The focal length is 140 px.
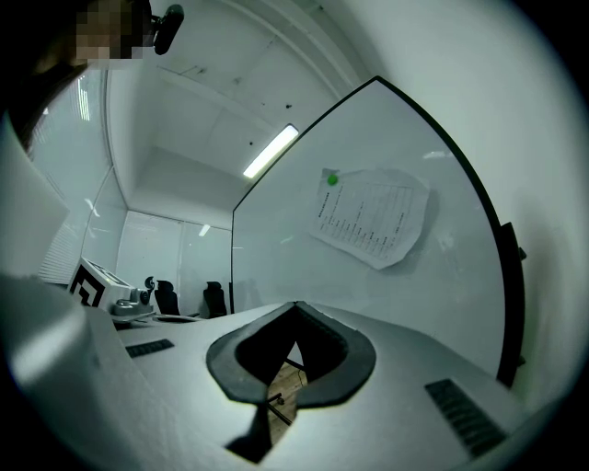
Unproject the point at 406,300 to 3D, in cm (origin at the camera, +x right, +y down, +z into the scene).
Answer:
(20.8, 12.5, 20.6)

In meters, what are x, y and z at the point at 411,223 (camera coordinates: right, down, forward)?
(0.220, -0.021, 0.219)

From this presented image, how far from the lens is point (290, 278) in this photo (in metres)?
0.459

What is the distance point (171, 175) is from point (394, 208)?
3709 millimetres

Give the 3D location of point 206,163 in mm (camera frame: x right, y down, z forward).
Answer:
(-1944, -1545, 2536)

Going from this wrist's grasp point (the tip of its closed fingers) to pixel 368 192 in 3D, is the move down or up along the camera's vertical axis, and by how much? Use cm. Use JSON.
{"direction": "up", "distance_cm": 15.0}

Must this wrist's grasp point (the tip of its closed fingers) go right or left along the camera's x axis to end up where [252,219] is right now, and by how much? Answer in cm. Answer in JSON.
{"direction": "left", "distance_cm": 23.9}

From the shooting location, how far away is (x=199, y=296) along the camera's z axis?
7.258 feet

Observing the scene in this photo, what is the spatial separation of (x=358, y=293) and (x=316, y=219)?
9.27 inches

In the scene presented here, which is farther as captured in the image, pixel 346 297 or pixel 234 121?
pixel 234 121

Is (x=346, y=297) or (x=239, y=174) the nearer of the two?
(x=346, y=297)

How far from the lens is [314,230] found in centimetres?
41.2

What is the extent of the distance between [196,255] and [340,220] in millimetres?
2976

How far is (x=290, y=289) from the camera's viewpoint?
1.477 feet

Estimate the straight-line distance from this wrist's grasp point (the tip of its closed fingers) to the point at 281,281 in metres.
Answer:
0.409

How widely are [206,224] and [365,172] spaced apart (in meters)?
3.157

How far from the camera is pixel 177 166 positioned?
91.94 inches

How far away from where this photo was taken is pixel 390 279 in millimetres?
238

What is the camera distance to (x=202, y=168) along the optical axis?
2727mm

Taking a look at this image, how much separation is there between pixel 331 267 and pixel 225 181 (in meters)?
3.545

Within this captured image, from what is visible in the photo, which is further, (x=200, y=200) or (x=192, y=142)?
(x=200, y=200)

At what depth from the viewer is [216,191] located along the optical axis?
2916 millimetres

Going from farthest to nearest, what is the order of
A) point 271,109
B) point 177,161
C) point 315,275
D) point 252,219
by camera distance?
point 177,161 > point 271,109 > point 252,219 > point 315,275

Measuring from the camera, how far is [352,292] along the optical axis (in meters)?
0.293

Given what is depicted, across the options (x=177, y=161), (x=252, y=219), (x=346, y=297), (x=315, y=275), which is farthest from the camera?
(x=177, y=161)

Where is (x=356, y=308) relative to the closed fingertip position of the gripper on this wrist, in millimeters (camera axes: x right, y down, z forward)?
(144, 115, 170)

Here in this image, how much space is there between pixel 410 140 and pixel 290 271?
50.5 centimetres
